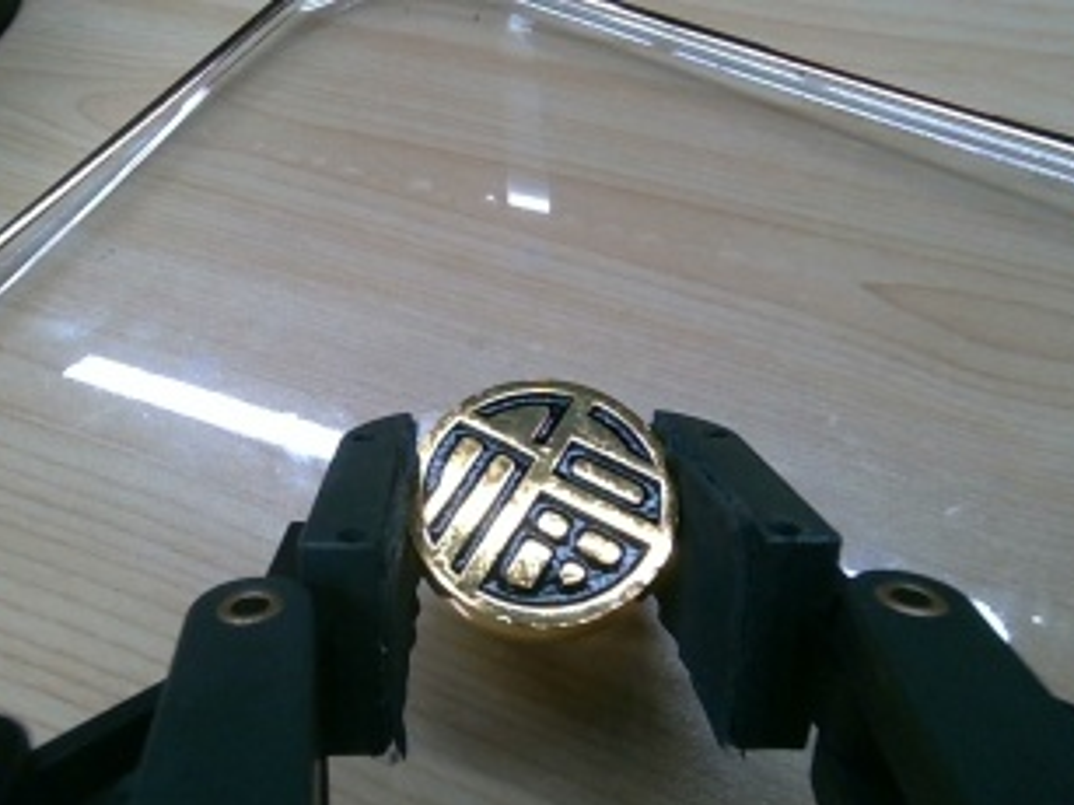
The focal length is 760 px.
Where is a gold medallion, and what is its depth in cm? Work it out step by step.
Location: (543, 530)
Edge pixels: (421, 509), (673, 509)
Size in pixels = 673 - 421 = 252 px
Actual size: about 2.8 cm
Depth = focal length * actual size / size in pixels = 760 * 2.8 / 252 = 8.4 cm
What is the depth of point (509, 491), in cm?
8.8
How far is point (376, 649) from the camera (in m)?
0.070
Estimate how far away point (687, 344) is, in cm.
14.0
